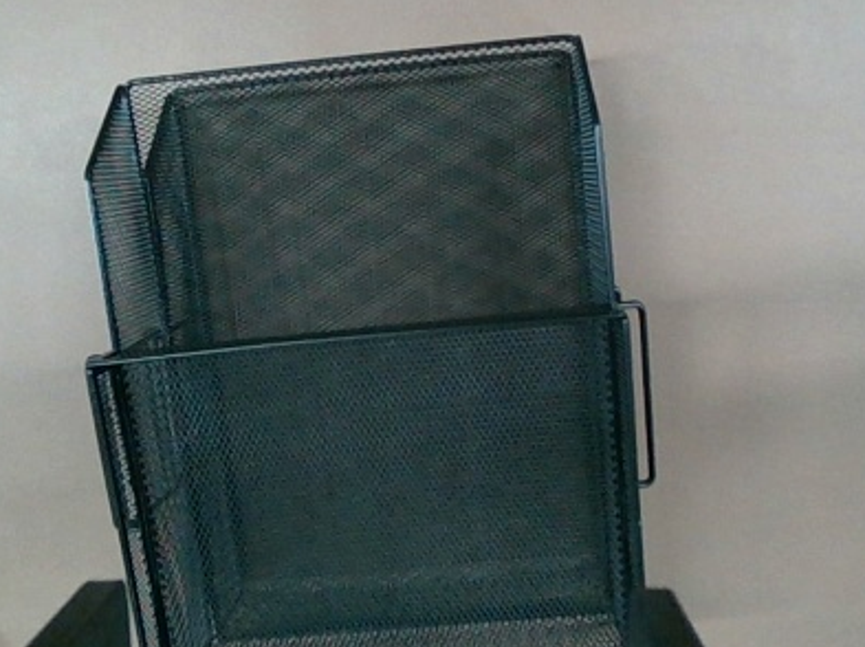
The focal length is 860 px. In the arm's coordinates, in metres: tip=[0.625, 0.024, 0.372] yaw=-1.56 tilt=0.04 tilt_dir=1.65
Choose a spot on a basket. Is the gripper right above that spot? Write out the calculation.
Basket: at (370, 408)
Going straight down, the gripper lands at: (446, 322)
Error right in the image ≈ -0.050 m
Error up in the image ≈ -0.054 m
Image right, in the arm's axes = (cos(yaw), sin(yaw)) = (cos(-1.56), sin(-1.56)) = (0.011, -1.000)
Image up, in the arm's axes = (-sin(yaw), cos(yaw)) = (1.000, 0.011)
Move = error right · image right + error up · image up = -0.050 · (0.011, -1.000) + (-0.054) · (1.000, 0.011) = (-0.055, 0.049) m
Target = tip + move = (0.625, 0.024) + (-0.055, 0.049) = (0.570, 0.073) m
Distance to move = √((-0.055)² + 0.049²) = 0.074 m
Lined up (within 0.02 m)? 0.074 ≥ 0.02, so no
